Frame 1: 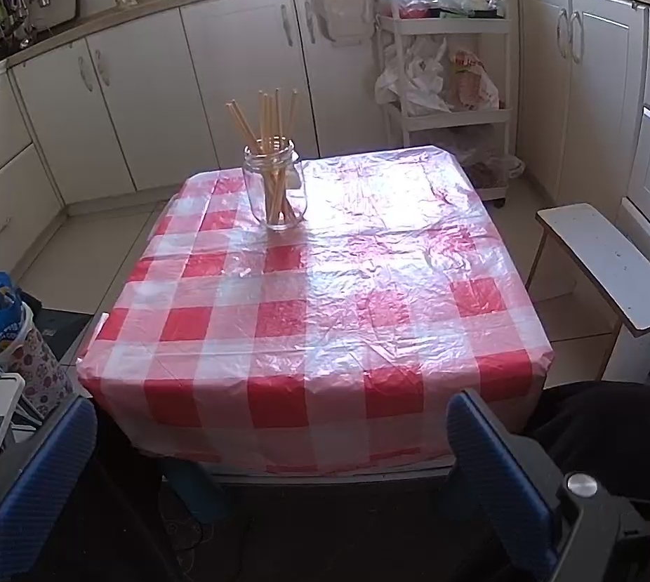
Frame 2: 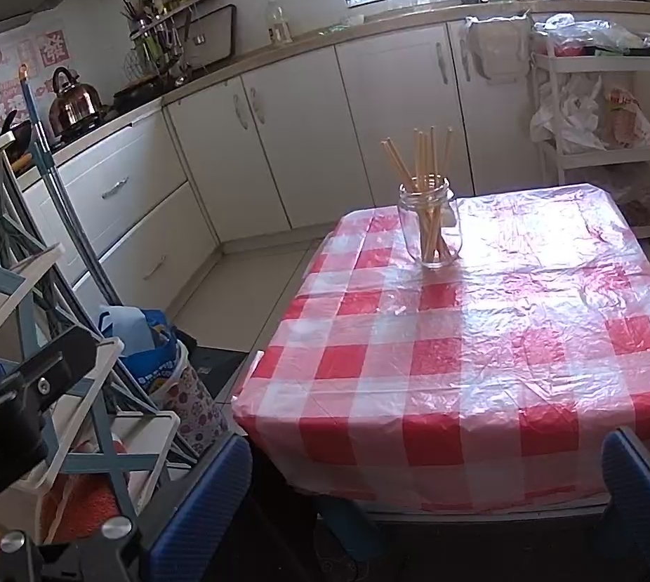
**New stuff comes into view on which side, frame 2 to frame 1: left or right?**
right

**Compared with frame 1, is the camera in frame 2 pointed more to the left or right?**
left

